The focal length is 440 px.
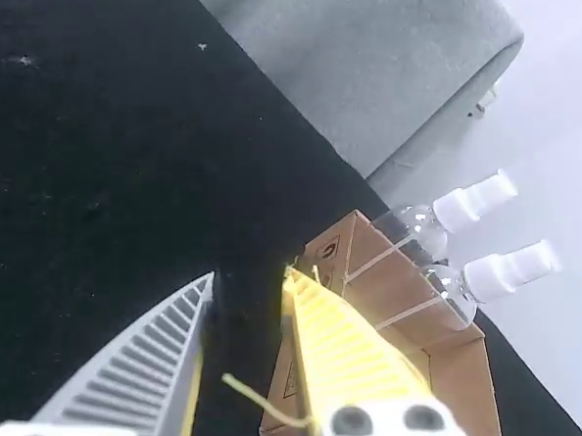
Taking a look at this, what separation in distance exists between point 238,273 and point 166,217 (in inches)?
2.25

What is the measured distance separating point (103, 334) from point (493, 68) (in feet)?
2.00

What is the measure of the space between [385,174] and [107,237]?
0.57 metres

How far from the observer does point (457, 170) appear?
68.40 inches

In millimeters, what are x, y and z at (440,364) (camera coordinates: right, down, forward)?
(128, 126, 389)

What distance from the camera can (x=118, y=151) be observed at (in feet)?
0.85

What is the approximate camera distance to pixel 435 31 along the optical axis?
57.8 centimetres

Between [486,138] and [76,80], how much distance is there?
1.69m

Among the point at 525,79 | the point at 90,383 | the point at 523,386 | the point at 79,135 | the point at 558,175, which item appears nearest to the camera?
the point at 90,383

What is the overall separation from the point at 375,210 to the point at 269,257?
190mm

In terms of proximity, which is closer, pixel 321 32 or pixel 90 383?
pixel 90 383

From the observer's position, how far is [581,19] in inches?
60.73

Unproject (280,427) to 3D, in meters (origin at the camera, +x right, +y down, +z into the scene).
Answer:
(-0.005, 0.104, 0.222)

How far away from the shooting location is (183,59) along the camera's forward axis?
14.01 inches

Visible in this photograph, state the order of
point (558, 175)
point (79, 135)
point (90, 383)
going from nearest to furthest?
point (90, 383)
point (79, 135)
point (558, 175)

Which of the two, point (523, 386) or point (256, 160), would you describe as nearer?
point (256, 160)

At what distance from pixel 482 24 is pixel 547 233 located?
89.1cm

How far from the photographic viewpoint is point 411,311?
0.923 ft

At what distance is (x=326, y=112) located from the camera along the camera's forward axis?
25.80 inches

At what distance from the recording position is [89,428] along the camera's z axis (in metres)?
0.07

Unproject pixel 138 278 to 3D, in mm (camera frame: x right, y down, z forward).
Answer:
(-79, 31, 226)

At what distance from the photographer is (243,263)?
28.6 centimetres

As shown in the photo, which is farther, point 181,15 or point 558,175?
point 558,175
